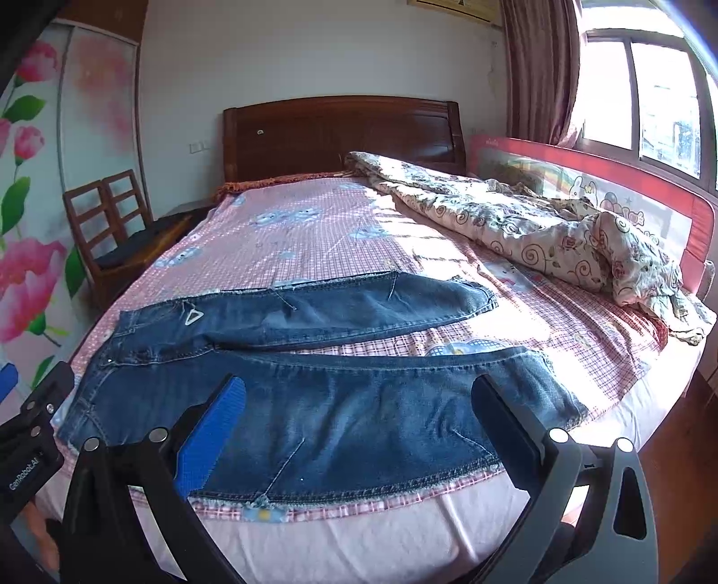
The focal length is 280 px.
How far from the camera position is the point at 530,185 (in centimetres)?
129.2

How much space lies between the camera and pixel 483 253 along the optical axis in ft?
2.30

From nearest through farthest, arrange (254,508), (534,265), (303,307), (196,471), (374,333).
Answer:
(196,471), (254,508), (374,333), (303,307), (534,265)

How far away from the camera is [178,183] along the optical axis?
170.8 cm

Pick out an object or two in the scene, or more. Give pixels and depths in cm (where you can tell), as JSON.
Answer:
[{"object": "red guard rail", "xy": [628, 189]}, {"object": "rumpled floral quilt", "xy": [539, 229], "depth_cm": 58.2}]

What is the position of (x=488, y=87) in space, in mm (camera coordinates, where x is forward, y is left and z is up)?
(1694, -1124, 1868)

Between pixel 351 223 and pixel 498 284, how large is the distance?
1.858 feet

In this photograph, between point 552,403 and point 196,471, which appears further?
point 552,403

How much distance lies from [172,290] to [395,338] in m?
0.55

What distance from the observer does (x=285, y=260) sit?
691 millimetres

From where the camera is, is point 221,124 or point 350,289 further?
point 221,124

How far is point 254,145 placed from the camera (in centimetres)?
163.8

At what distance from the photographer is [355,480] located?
23.7cm

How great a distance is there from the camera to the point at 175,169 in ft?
5.39

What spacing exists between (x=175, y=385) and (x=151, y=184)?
2.23m

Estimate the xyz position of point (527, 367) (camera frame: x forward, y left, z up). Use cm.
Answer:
(32.9, -23.4, -9.2)

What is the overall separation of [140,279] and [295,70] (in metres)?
1.82

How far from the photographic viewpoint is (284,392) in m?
0.33
